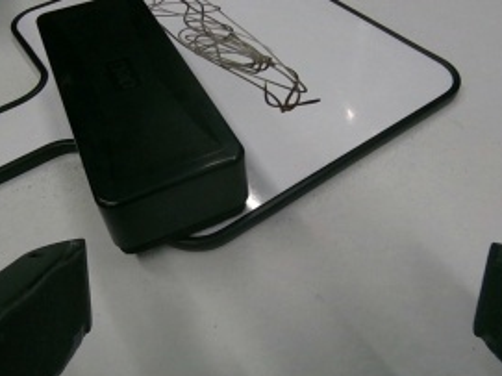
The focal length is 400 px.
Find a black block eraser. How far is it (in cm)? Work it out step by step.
Pixel: (136, 117)
Edge pixels: (75, 138), (205, 94)
Size in the image = √((205 − 75)² + (138 − 94)²) = 137 px
Physical size ≈ 4.7 cm
Depth = focal length × physical size / size in the image = 400 × 4.7 / 137 = 13.7 cm
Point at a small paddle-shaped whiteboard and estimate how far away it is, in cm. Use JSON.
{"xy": [395, 65], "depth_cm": 19.5}
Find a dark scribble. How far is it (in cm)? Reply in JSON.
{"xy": [232, 45], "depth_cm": 21.1}
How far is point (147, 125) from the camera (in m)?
0.136
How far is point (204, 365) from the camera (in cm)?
12.2
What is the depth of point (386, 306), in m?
0.129
